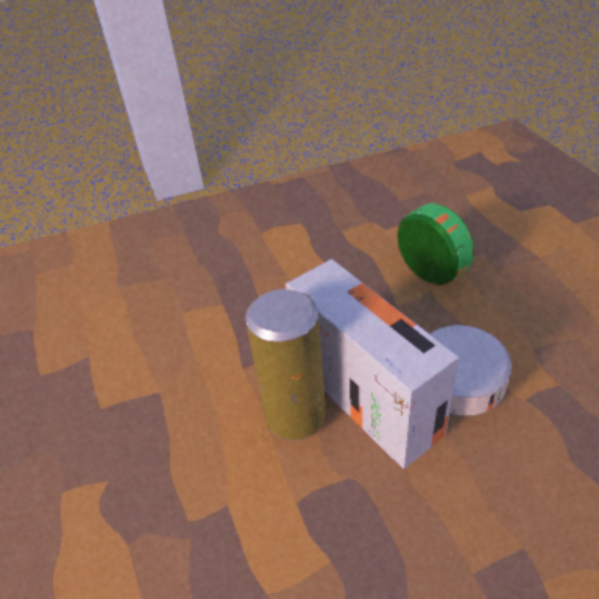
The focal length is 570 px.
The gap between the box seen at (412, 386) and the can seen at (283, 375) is 0.010 m.
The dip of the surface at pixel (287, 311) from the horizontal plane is 0 degrees.
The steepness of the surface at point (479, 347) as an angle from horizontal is 0 degrees.
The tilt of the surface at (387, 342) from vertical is 90 degrees.
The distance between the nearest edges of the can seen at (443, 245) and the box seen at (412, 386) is 0.126 m.
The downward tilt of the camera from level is 43 degrees.
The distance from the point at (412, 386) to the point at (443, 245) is 0.218 m.
